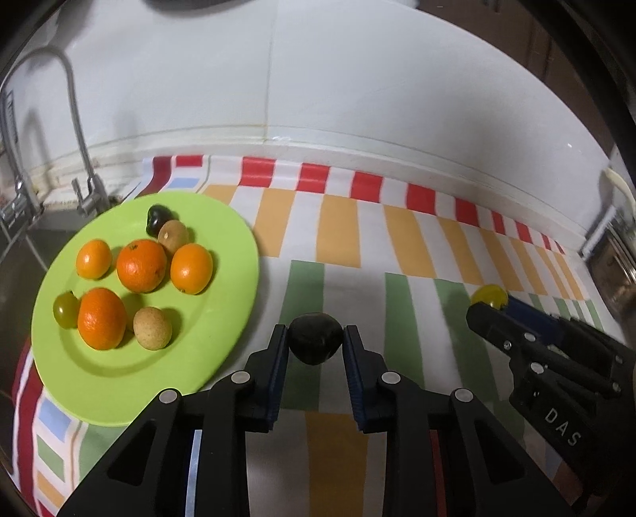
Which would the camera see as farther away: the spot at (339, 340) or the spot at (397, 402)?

the spot at (339, 340)

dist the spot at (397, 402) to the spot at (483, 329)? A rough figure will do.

0.09m

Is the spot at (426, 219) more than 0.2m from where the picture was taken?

yes

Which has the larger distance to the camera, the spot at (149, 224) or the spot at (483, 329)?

the spot at (149, 224)

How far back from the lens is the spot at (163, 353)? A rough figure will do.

0.12m

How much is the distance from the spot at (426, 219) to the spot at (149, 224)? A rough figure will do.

0.29m

